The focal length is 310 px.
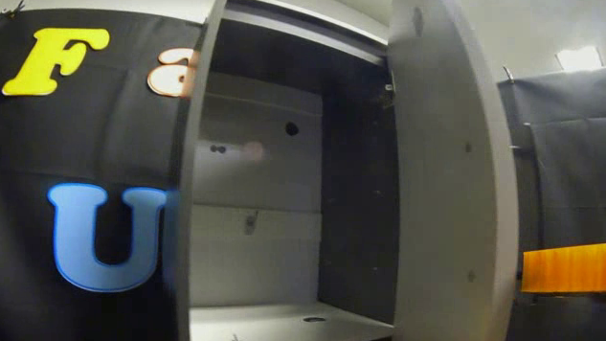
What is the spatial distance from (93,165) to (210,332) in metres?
0.597

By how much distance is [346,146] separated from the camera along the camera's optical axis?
0.715 metres

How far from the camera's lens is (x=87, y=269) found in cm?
59.6

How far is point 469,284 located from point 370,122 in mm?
419

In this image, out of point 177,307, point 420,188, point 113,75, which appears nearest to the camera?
point 177,307

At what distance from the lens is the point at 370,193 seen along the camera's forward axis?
24.03 inches

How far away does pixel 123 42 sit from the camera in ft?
2.752

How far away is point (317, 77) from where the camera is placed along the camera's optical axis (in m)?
0.719

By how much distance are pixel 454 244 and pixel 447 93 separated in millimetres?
280

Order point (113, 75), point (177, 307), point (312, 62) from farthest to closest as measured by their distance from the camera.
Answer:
point (113, 75) > point (312, 62) > point (177, 307)

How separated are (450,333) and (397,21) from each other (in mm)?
692

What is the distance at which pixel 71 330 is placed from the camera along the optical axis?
51.6 centimetres

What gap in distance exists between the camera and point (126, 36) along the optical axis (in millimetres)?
855

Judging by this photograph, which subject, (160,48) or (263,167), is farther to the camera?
(160,48)

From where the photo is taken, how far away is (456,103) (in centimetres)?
44.8

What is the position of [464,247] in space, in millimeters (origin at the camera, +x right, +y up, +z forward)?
(238, -114, 387)

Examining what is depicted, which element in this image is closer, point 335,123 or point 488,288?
point 488,288

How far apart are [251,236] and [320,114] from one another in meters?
0.417

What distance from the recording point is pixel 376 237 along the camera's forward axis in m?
0.567

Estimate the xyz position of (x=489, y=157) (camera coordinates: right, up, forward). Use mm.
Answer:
(267, 35, 384)

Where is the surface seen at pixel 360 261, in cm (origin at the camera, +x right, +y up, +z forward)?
(12.1, -20.9, 59.4)

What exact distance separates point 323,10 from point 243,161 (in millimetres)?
1327

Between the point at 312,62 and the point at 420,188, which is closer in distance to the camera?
the point at 420,188
